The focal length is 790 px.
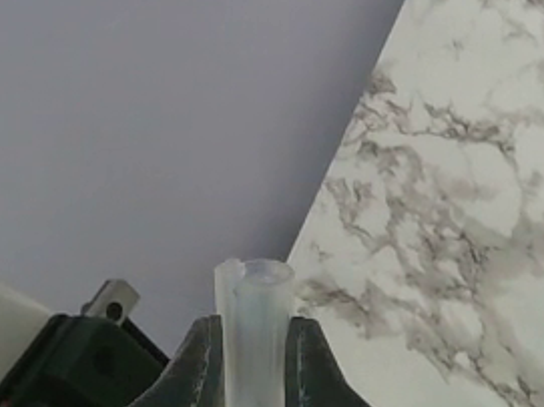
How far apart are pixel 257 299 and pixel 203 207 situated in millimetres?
555

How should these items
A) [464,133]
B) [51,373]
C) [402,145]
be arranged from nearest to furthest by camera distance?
[51,373] → [464,133] → [402,145]

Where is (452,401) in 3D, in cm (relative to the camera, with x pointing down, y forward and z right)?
(12.9, 50.4, 11.7)

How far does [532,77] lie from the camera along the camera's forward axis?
1.702 ft

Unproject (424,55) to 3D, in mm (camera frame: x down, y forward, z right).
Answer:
(-116, 617, 119)

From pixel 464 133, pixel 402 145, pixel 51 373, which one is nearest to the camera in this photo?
pixel 51 373

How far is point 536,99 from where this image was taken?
51.2 cm

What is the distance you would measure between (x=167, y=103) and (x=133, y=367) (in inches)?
17.45

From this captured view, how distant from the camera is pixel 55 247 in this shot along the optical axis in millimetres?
649

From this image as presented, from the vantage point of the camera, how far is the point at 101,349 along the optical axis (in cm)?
21.5

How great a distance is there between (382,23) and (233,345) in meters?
0.594

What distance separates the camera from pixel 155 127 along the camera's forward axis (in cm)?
64.6

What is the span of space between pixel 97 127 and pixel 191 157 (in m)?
0.085

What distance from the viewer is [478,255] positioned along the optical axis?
51.9 cm

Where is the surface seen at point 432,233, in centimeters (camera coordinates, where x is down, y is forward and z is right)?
(2.2, 56.0, 11.5)

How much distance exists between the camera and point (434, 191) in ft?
1.868

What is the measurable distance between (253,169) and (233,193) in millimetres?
28

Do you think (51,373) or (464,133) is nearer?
(51,373)

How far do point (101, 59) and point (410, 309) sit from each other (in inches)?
11.71

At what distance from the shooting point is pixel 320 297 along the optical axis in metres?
0.649

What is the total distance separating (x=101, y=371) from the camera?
21.4 centimetres

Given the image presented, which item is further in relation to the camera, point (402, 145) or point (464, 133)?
point (402, 145)
